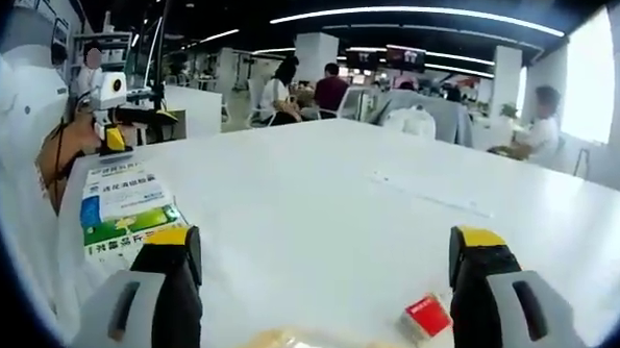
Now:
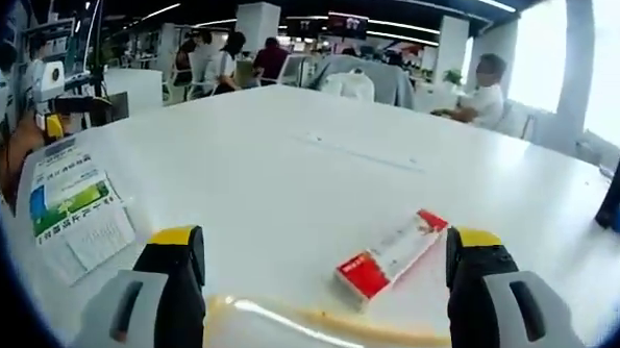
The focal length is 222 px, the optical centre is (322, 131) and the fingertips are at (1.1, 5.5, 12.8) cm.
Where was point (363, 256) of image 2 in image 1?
[429, 298]
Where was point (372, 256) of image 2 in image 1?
[437, 299]
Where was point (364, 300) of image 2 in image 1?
[425, 338]
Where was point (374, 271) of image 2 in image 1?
[439, 312]
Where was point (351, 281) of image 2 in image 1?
[417, 321]
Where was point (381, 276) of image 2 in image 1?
[445, 317]
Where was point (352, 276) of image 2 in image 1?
[418, 317]
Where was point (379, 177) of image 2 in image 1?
[443, 220]
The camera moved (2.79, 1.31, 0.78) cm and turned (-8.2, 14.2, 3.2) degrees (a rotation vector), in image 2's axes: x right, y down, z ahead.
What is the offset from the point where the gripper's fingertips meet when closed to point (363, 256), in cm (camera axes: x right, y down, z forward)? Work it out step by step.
Match in image 1: (429, 298)
Lens distortion: too large to triangulate
Depth by eye ≈ 17.3 cm
Right of the camera ≈ 3.6 cm
Down from the camera ≈ 11.1 cm
From the fingertips = (right, down, depth) − fingertips = (3.6, 11.1, 17.3) − (1.1, 5.5, 12.8) = (2.5, 5.6, 4.5) cm
Between the fingers? no
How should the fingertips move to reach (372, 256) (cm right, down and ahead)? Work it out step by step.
Match in image 1: (437, 299)
Lens distortion: too large to triangulate
Depth by eye ≈ 17.3 cm
Right of the camera ≈ 4.4 cm
Down from the camera ≈ 11.2 cm
From the fingertips = (right, down, depth) − fingertips = (4.4, 11.2, 17.3) − (1.1, 5.5, 12.8) = (3.3, 5.7, 4.5) cm
Between the fingers? no
